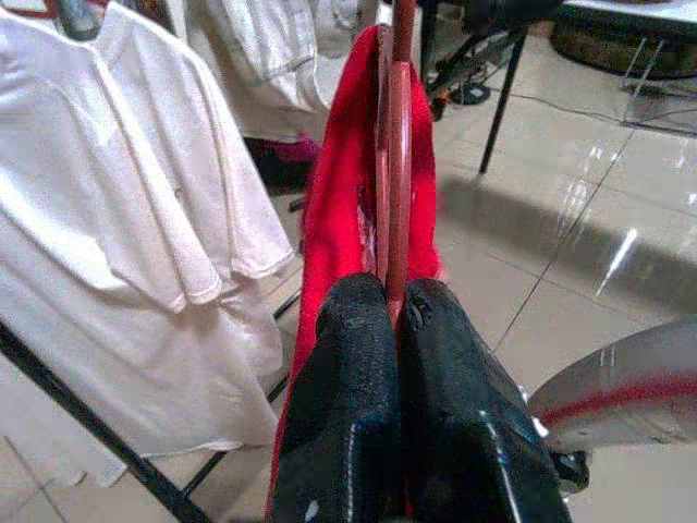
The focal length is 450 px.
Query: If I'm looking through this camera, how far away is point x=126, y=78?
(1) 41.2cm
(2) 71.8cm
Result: (1)
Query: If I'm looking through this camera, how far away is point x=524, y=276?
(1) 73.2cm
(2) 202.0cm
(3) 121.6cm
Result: (3)
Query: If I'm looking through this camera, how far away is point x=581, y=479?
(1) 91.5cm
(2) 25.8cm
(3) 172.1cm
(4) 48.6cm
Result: (4)
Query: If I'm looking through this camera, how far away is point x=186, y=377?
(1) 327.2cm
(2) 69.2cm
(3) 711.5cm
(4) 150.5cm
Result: (2)
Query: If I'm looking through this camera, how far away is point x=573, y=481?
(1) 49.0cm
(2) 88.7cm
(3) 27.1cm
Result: (1)
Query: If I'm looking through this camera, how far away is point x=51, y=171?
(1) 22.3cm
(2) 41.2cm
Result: (2)
